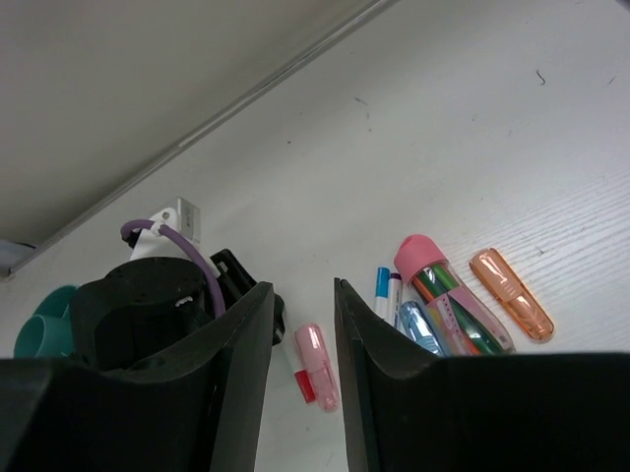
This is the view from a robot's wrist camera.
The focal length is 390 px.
Q: depth of the pink-capped tube @ (x=433, y=280)
A: 32.4 centimeters
Q: So how far away from us is the orange stick @ (x=510, y=306) in this picture?
A: 31.4 centimeters
Q: What's the range from the camera to the pink stick @ (x=316, y=364)?
A: 38.1 centimeters
Q: does the camera sit more than 20 centimeters from the spot at (x=343, y=294)
A: no
Q: What depth would a depth sensor at the camera report for the blue stick @ (x=418, y=329)?
A: 34.3 centimeters
Q: Depth reading at the spot at (x=549, y=314)?
A: 30.8 centimeters
